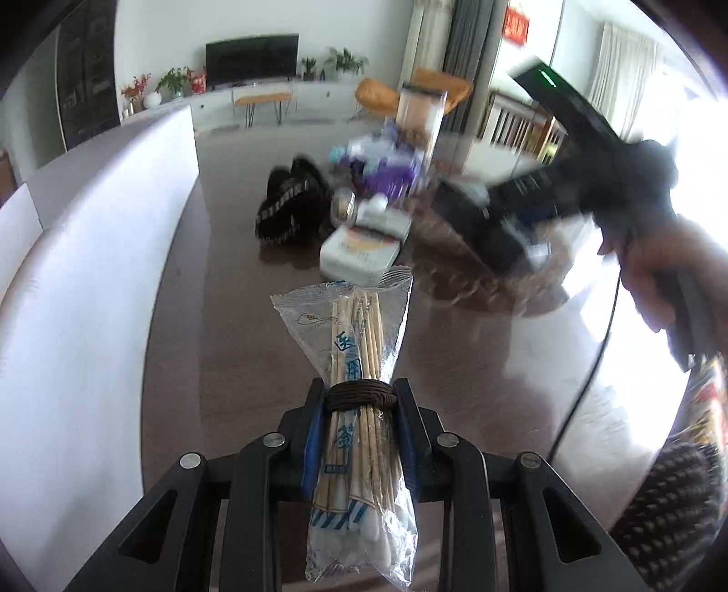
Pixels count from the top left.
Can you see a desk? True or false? True
